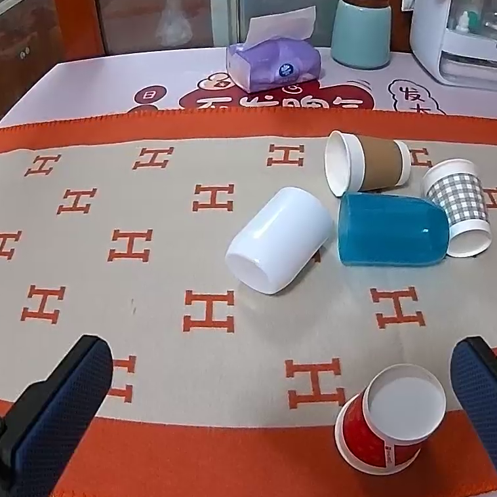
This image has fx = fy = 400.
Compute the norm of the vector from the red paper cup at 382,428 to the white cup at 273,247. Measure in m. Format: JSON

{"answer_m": 0.178}

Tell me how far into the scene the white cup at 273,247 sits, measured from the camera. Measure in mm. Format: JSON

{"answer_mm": 344}

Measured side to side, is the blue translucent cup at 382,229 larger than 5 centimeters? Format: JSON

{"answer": true}

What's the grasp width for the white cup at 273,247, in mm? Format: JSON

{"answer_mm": 62}

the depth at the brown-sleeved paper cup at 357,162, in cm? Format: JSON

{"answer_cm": 41.6}

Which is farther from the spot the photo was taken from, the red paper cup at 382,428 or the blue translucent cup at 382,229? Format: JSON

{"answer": "blue translucent cup"}

